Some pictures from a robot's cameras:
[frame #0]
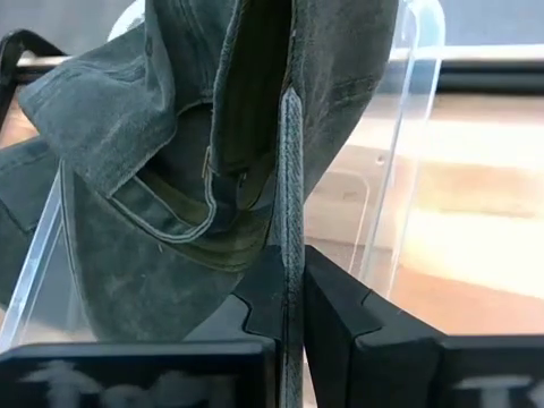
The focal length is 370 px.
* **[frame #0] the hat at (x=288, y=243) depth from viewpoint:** 0.092 meters
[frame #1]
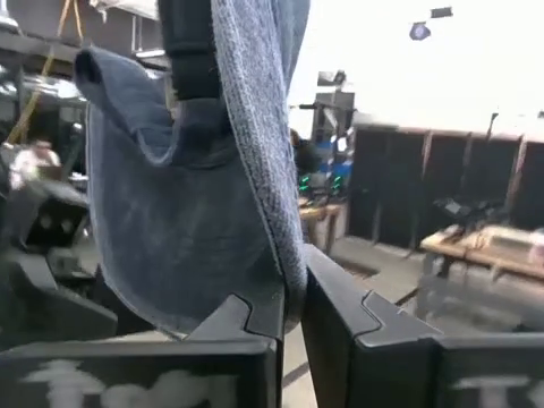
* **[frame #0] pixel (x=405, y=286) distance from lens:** 0.269 meters
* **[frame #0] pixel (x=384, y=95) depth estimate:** 0.305 meters
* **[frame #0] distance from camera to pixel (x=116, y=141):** 0.166 meters
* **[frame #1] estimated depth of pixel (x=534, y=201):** 3.421 meters
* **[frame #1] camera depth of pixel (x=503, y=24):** 3.359 meters
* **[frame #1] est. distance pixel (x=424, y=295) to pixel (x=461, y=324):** 0.332 meters
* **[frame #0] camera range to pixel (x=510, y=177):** 0.263 meters
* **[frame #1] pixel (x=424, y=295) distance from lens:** 2.952 meters
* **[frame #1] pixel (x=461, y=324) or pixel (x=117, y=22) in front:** Pixel (x=461, y=324)
